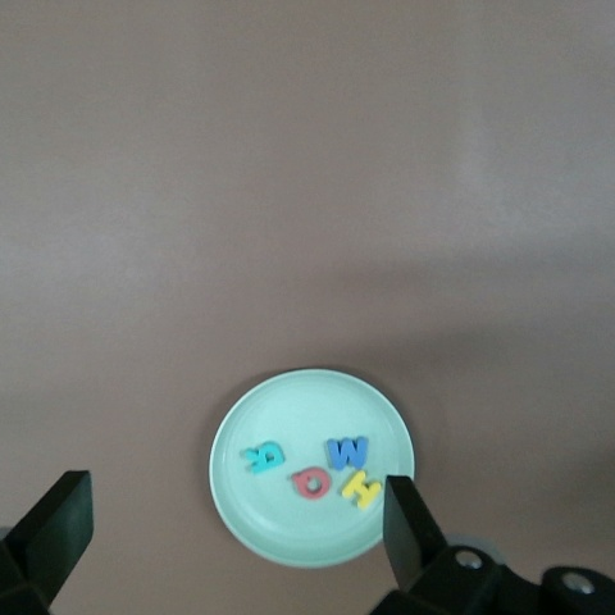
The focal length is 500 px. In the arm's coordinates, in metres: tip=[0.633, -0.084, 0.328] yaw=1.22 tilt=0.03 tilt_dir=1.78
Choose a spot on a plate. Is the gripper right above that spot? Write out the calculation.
Plate: at (296, 442)
Where the gripper would land: (251, 352)
Offset right in the image ≈ 0.044 m
Offset up in the image ≈ -0.094 m
Image right, in the arm's axes = (cos(yaw), sin(yaw)) = (cos(1.22), sin(1.22)) = (0.344, 0.939)
Image up, in the arm's axes = (-sin(yaw), cos(yaw)) = (-0.939, 0.344)
Move = offset right × image right + offset up × image up = 0.044 × (0.344, 0.939) + (-0.094) × (-0.939, 0.344) = (0.103, 0.009) m
New position = tip + move = (0.633, -0.084) + (0.103, 0.009) = (0.736, -0.075) m
Length of the move = √(0.103² + 0.009²) = 0.103 m
Lined up (within 0.02 m)? 0.103 ≥ 0.02, so no
